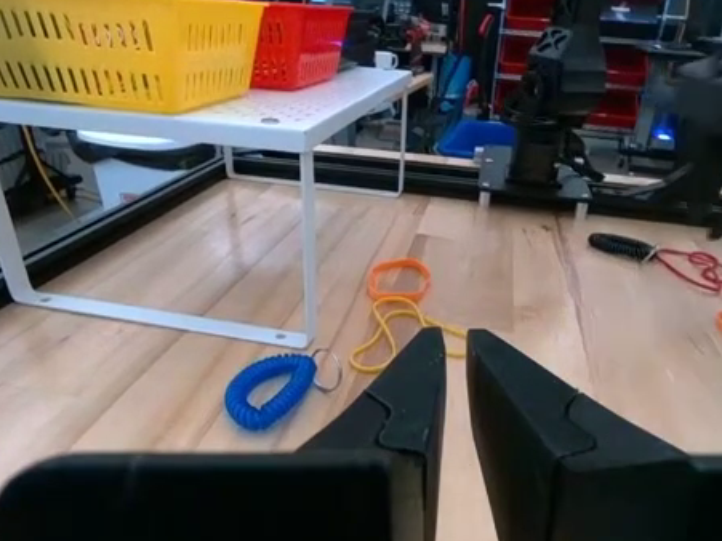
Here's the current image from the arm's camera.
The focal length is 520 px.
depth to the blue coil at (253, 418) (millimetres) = 256
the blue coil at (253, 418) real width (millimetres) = 56
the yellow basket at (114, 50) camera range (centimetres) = 25.2
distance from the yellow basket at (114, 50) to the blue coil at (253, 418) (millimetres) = 193
